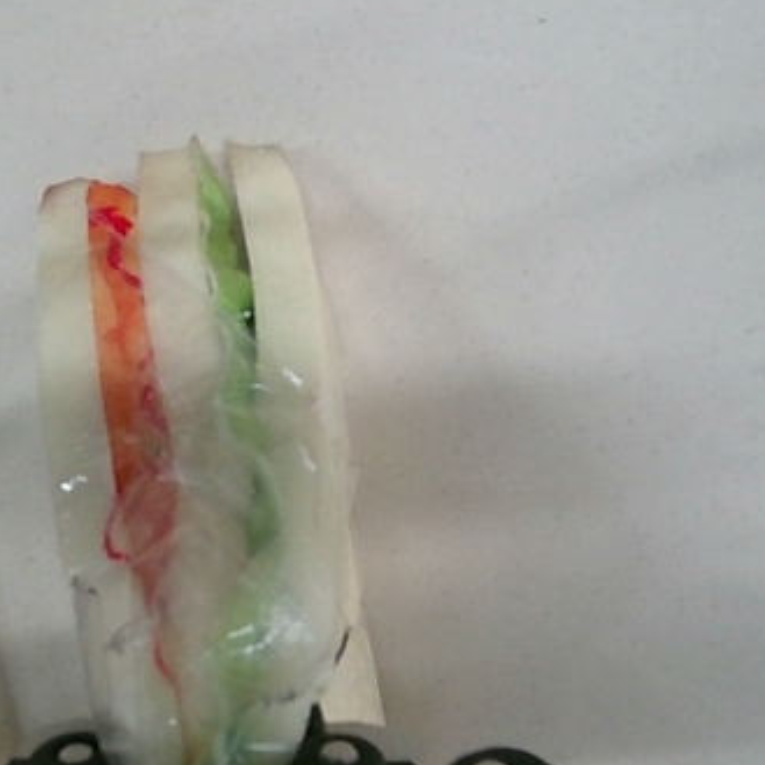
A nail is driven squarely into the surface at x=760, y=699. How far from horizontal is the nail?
90°.
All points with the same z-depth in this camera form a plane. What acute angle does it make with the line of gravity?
78°.
